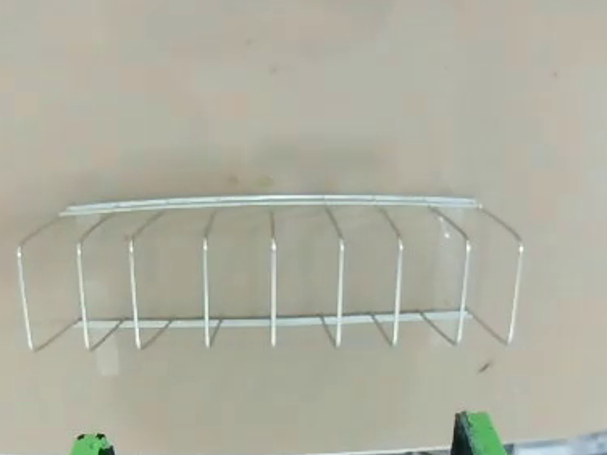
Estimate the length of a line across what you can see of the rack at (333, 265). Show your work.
True size ≈ 11.0 cm
Opposite edges: (269, 195), (271, 345)
Size in the image = √((271 - 269)² + (345 - 195)²) = 150 px
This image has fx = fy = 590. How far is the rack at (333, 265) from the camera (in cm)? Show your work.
Depth = focal length × true size / size in the image = 590 × 11.0 / 150 = 43.3 cm
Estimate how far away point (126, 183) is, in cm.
40.1
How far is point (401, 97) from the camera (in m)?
0.391
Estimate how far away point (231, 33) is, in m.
0.374
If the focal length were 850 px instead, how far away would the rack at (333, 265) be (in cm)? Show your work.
Depth = focal length × true size / size in the image = 850 × 11.0 / 150 = 62.3 cm
